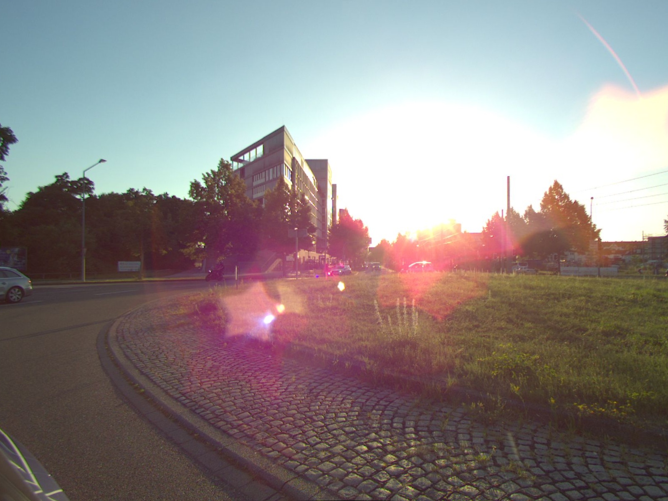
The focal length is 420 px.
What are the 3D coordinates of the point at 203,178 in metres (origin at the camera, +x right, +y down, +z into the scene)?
(-15.13, -8.21, 49.30)

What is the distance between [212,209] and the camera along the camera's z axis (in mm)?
45238

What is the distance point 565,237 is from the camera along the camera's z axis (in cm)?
6335

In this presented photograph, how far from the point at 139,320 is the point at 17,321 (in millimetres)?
3621

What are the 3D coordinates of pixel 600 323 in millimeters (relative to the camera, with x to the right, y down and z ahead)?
(4519, 1207, 6889)

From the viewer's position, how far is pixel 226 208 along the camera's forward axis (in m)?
46.6

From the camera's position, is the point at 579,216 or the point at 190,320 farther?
the point at 579,216

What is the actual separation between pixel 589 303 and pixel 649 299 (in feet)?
6.71

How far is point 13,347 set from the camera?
7.50 meters

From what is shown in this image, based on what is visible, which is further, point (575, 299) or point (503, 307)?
point (575, 299)

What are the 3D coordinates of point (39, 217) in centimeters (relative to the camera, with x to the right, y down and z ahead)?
(-3976, -437, 5787)

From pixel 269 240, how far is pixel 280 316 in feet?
148

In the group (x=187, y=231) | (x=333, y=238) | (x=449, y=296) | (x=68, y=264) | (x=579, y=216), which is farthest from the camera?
(x=333, y=238)

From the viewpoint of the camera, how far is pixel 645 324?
709cm

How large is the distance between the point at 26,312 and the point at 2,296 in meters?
3.57

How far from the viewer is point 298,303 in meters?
11.7

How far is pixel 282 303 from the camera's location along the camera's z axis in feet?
37.5

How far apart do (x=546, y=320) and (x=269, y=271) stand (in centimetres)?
6965

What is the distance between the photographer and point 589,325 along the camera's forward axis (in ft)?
22.8

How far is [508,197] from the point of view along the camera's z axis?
3578cm

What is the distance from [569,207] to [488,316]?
6740 cm

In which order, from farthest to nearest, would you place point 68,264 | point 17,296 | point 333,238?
point 333,238
point 68,264
point 17,296

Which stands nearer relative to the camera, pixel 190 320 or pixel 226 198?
pixel 190 320
